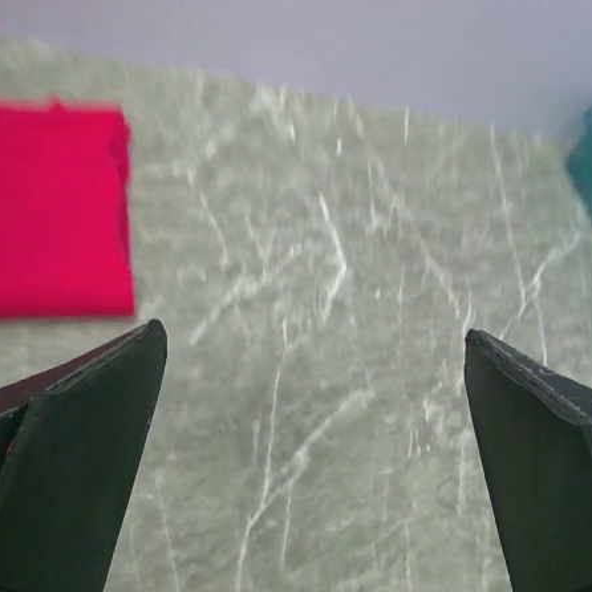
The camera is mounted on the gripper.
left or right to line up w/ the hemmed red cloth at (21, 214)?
Hmm, left.
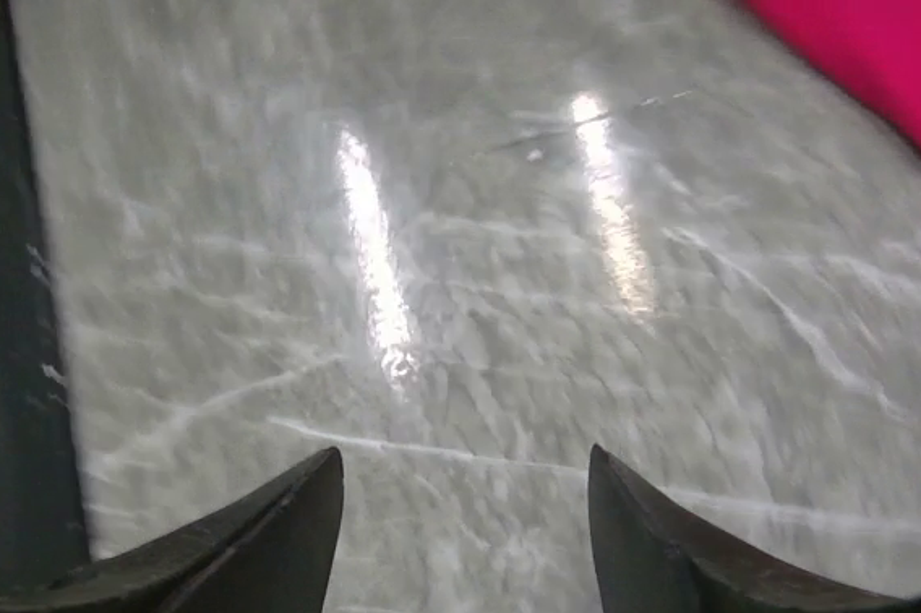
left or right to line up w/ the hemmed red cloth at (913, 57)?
Hmm, right.
